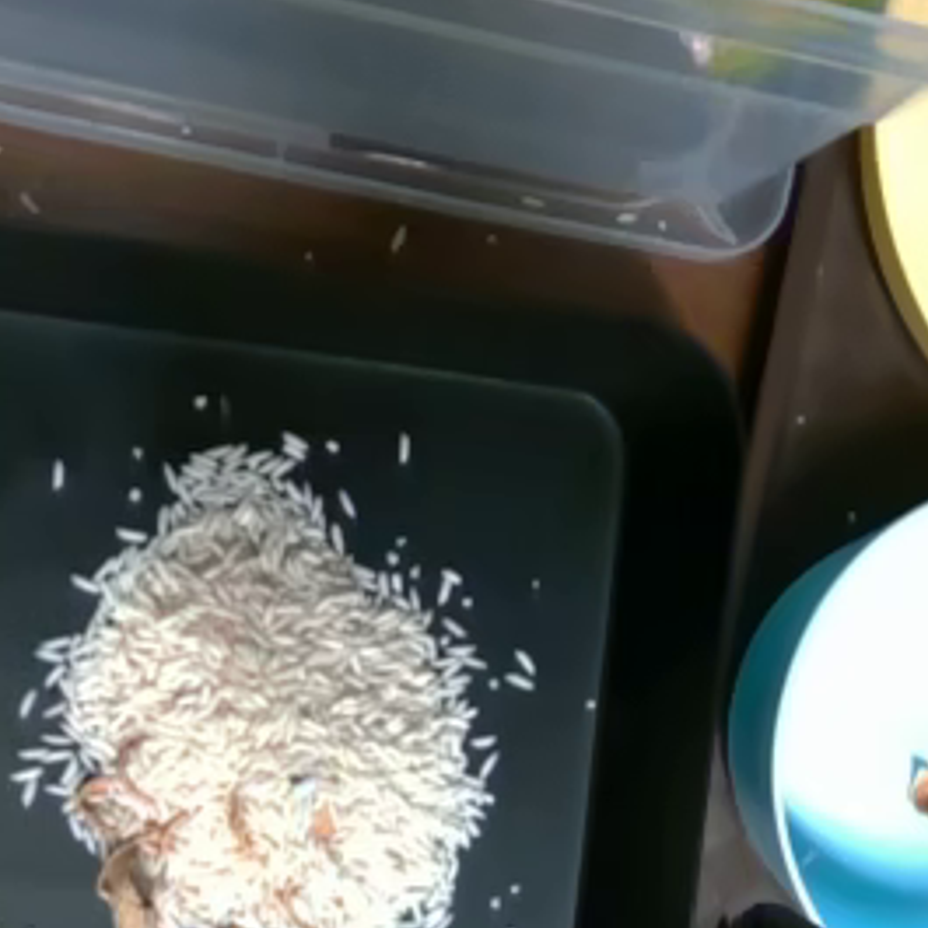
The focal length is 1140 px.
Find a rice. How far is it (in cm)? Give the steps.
Pixel: (271, 730)
Edges: (107, 852), (429, 621)
Apparent size = sqrt((429 - 107)^2 + (852 - 621)^2) = 396 px
Actual size ≈ 8.9 cm
Distance from the camera = focal length * actual size / apparent size = 1140 * 8.9 / 396 = 25.6 cm
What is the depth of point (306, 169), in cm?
25.9
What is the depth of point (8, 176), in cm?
25.3
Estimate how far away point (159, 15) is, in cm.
21.3
